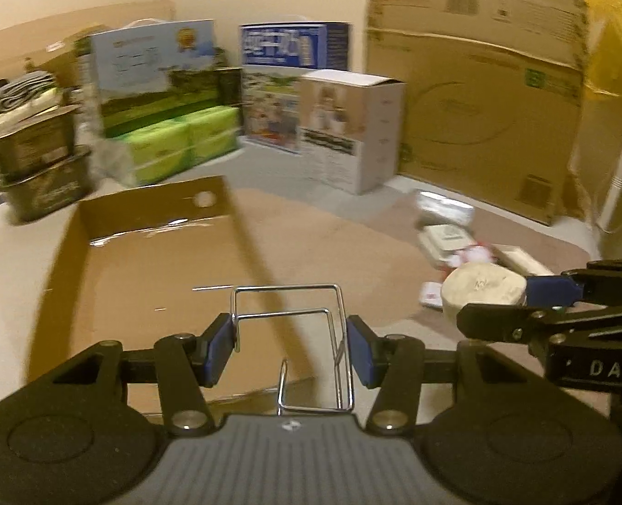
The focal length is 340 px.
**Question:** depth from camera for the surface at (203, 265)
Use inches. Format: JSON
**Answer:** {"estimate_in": 15.2}

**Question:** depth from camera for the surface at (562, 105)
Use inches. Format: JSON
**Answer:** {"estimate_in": 15.1}

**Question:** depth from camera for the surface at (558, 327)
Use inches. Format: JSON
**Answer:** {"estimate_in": 4.6}

